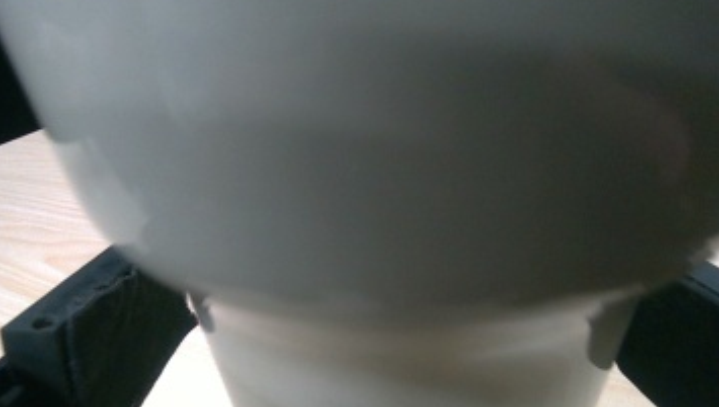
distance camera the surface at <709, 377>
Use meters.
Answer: 0.069 m or so.
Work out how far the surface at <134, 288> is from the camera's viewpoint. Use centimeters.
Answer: 7.1 cm, roughly.
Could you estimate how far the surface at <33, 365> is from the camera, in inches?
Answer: Depth: 2.3 in.
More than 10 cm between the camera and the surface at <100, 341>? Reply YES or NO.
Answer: NO.
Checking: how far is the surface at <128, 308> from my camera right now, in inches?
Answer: That's 2.8 in.
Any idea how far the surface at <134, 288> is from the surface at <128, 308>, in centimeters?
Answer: About 0.3 cm apart.
